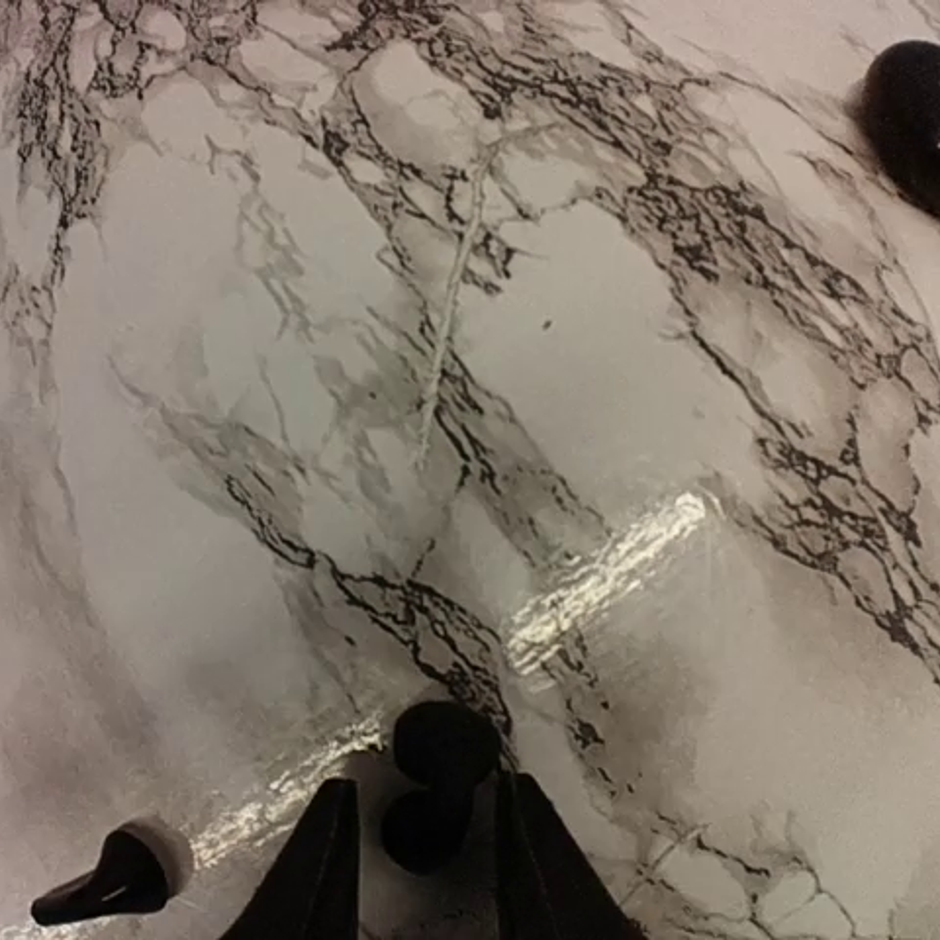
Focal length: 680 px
<question>Quick sanity check: is the larger black pebble located at (445,745) closer than 24 millimeters to the end effector tips?</question>
<answer>Yes.</answer>
